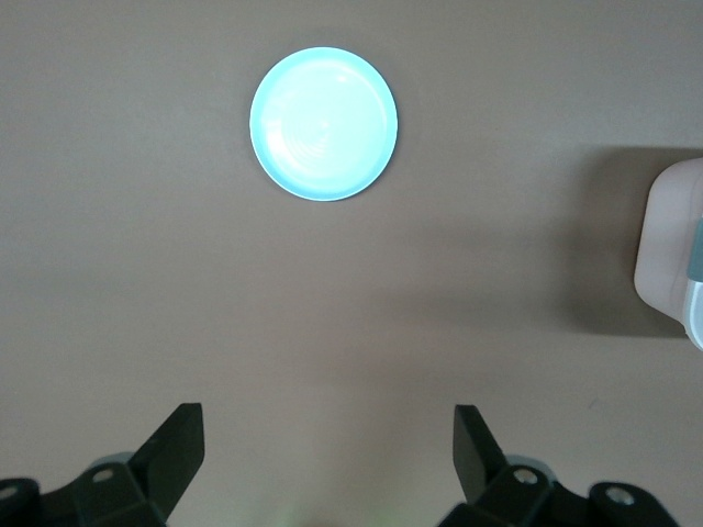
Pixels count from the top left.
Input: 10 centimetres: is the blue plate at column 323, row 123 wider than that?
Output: Yes
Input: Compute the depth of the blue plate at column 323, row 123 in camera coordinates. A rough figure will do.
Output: Approximately 55 centimetres
